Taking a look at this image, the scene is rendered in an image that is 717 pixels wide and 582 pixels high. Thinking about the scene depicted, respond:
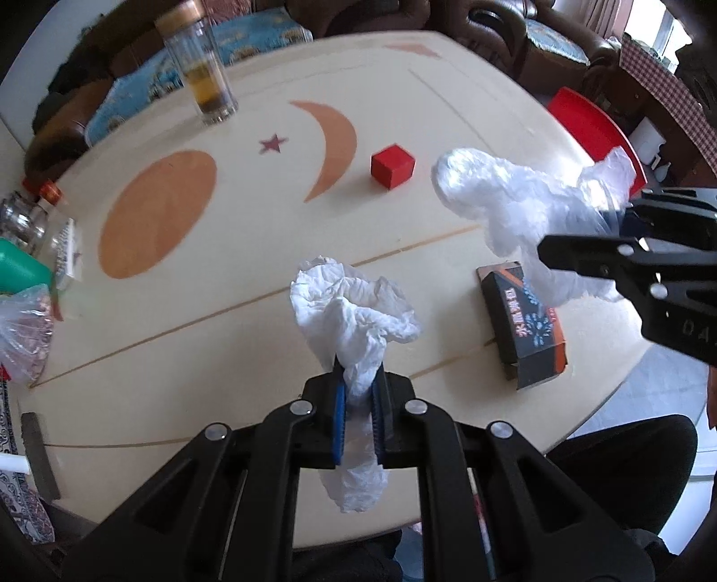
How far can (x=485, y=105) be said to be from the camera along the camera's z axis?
1.026 feet

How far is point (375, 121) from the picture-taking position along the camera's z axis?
29.3 cm

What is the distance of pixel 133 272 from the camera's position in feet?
0.763

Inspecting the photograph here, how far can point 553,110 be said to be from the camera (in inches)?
15.98

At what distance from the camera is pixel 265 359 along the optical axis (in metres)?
0.202

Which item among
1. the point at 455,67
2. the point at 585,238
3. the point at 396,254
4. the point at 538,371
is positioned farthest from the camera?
the point at 455,67

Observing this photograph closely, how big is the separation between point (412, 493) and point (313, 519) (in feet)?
0.261

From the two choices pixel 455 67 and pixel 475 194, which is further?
pixel 455 67

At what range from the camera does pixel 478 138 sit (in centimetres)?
28.3

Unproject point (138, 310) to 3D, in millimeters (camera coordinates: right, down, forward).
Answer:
(-228, 23, 217)

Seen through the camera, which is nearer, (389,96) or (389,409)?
(389,409)

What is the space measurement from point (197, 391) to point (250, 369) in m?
0.056

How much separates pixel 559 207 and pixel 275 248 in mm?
215

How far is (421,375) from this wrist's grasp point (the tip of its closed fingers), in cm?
8.5

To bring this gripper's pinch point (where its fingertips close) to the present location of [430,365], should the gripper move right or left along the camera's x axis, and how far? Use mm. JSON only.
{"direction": "right", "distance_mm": 54}

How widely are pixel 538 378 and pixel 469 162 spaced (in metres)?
0.162

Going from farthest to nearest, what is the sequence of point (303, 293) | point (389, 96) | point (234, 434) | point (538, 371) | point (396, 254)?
point (389, 96) > point (396, 254) > point (538, 371) > point (303, 293) > point (234, 434)

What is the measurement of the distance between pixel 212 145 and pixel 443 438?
390 mm

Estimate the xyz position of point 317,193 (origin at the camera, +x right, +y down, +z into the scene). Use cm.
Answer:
(-4.0, -9.2, 25.4)

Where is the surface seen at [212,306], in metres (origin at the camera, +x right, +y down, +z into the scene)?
(-0.128, 0.016, 0.217)

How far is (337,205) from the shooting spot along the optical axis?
0.248 m

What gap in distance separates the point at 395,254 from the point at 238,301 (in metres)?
0.139

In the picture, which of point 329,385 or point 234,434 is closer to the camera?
point 234,434

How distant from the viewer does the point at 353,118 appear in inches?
11.66

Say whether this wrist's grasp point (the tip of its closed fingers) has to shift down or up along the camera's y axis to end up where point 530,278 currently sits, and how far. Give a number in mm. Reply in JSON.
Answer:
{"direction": "up", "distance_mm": 40}

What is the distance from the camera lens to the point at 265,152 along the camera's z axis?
0.279 m

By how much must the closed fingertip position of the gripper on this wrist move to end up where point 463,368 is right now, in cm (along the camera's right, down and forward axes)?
(8.1, 2.7, 6.5)
